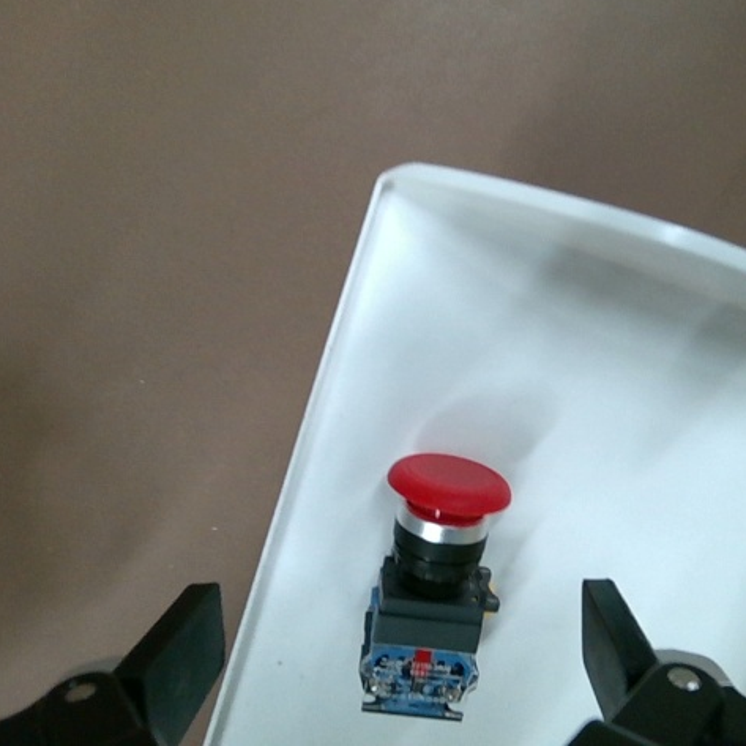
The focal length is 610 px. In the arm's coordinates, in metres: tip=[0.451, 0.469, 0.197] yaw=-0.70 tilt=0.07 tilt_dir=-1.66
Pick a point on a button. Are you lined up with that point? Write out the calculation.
Button: pixel (431, 587)
Where the gripper would land: (402, 554)
Gap right in the image: about 0.008 m
Gap up in the image: about -0.010 m
Image right, in the arm's axes = (cos(yaw), sin(yaw)) = (cos(-0.70), sin(-0.70)) = (0.765, -0.644)
Image up, in the arm's axes = (-sin(yaw), cos(yaw)) = (0.644, 0.765)
Move = gap right * image right + gap up * image up = 0.008 * (0.765, -0.644) + (-0.010) * (0.644, 0.765) = (0.000, -0.013) m
New position = tip + move = (0.451, 0.469) + (0.000, -0.013) = (0.451, 0.456) m
Length of the move = sqrt(0.000^2 + (-0.013)^2) = 0.013 m
Lined up (within 0.02 m)? 0.013 < 0.02, so yes
